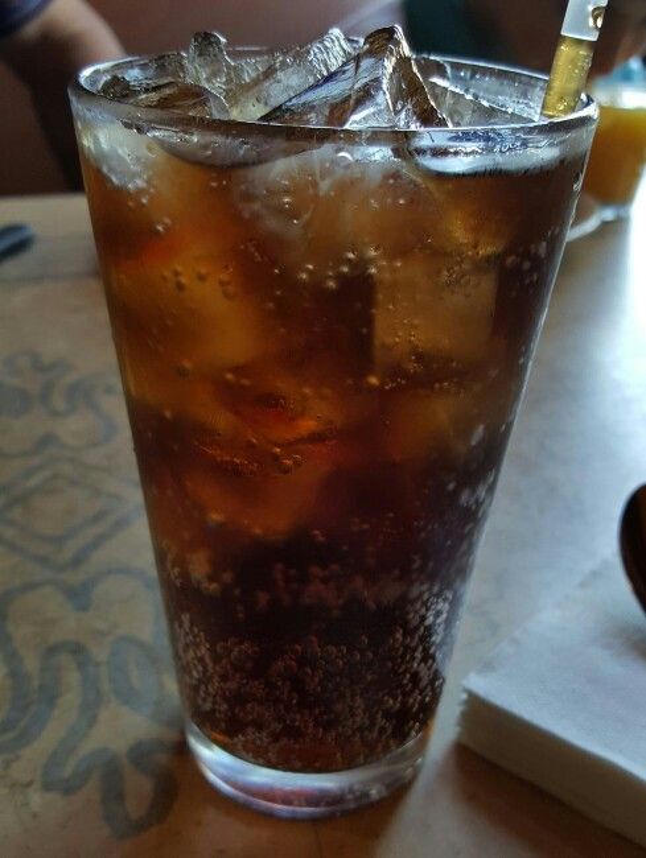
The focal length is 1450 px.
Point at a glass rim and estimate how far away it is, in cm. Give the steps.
Position in the image: (330, 130)
Edges: (69, 94), (596, 118)
Span in pixels = sqrt((596 - 69)^2 + (118 - 94)^2) = 528 px
True span ≈ 9.1 cm
Distance = focal length * true span / span in pixels = 1450 * 9.1 / 528 = 25.0 cm
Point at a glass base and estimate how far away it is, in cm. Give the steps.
Position in the image: (303, 784)
Edges: (205, 776), (411, 779)
Span in pixels = sqrt((411 - 205)^2 + (779 - 776)^2) = 206 px
True span ≈ 4.5 cm
Distance = focal length * true span / span in pixels = 1450 * 4.5 / 206 = 31.7 cm
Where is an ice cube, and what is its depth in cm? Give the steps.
Position in the image: (366, 91)
Edges: (263, 116), (420, 78)
Span in pixels = sqrt((420 - 263)^2 + (116 - 78)^2) = 162 px
True span ≈ 3.0 cm
Distance = focal length * true span / span in pixels = 1450 * 3.0 / 162 = 26.9 cm
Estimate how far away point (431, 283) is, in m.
0.262
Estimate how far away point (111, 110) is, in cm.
25.9
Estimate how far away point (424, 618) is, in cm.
30.8
